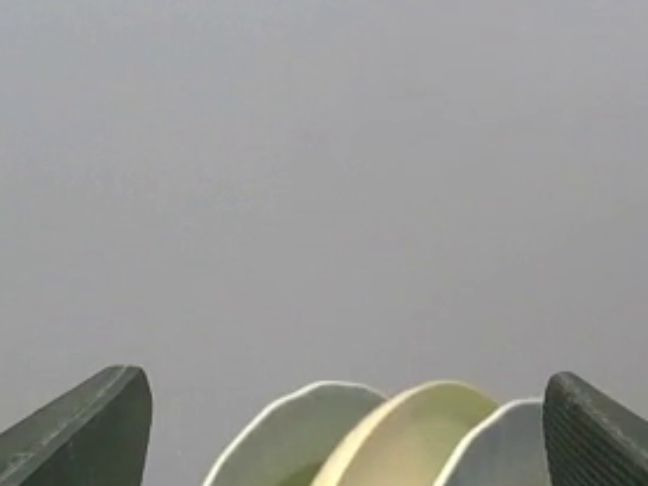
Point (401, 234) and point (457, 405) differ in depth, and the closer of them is point (457, 405).
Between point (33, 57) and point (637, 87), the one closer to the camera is point (33, 57).
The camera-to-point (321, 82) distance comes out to 20.9 inches.
